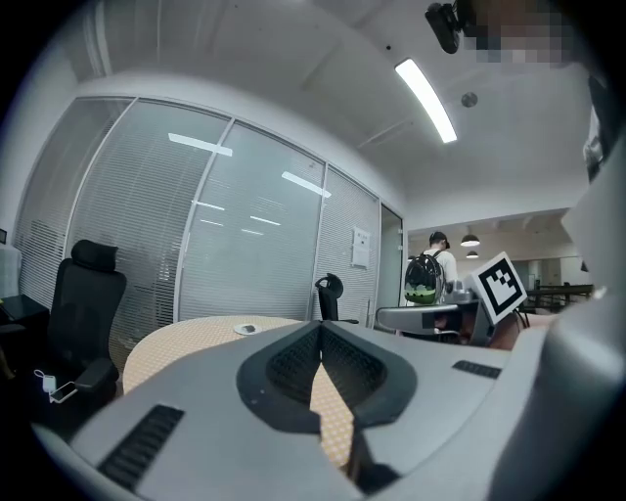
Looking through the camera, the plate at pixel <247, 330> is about 69 centimeters away.
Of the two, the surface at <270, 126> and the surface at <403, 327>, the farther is the surface at <270, 126>.
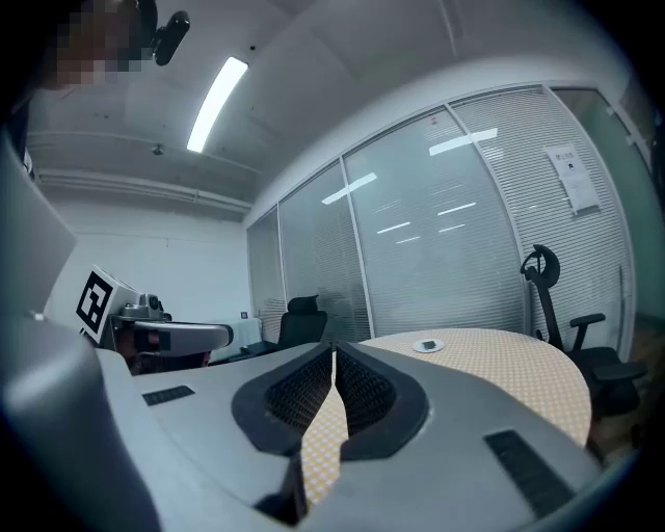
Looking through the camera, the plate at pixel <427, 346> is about 62 centimeters away.
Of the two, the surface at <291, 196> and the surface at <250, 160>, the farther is the surface at <250, 160>.
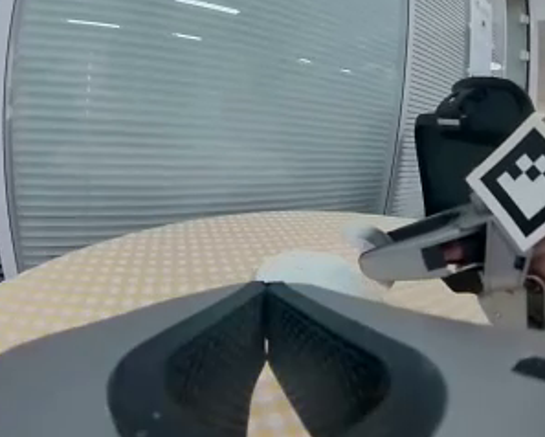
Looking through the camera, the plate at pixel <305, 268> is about 38 centimeters away.
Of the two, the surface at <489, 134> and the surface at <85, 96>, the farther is the surface at <489, 134>.
